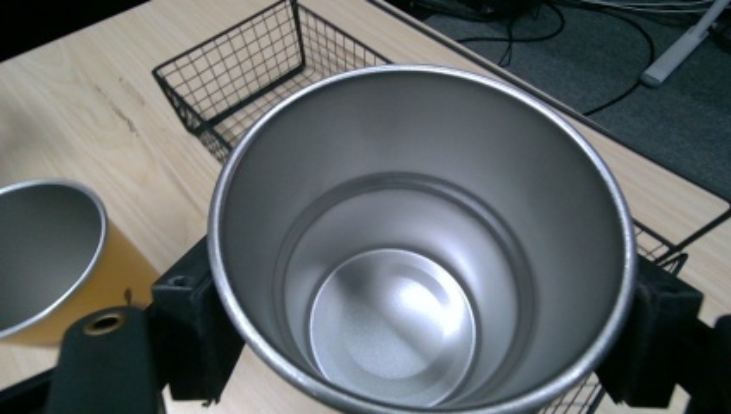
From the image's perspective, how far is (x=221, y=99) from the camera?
38.9 cm

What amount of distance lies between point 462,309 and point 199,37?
0.465 m

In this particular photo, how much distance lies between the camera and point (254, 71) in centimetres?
41.2

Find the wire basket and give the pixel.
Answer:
(261,59)

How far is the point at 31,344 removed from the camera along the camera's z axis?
18.1 cm

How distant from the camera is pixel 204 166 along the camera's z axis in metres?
0.346

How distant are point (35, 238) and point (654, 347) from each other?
291 millimetres

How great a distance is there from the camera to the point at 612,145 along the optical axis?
356 mm

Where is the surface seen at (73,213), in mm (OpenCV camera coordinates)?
(-171, 4, 218)

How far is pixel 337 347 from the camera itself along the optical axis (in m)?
0.113

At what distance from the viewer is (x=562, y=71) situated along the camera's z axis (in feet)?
4.582

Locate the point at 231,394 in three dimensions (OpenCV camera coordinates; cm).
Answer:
(-8.8, 12.4, 24.7)

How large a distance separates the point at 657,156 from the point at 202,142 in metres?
1.371

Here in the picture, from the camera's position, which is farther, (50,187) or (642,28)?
(642,28)

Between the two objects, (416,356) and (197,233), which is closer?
(416,356)

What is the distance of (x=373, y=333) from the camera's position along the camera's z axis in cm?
11.6

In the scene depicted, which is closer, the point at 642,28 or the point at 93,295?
the point at 93,295

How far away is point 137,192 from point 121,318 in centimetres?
31.8
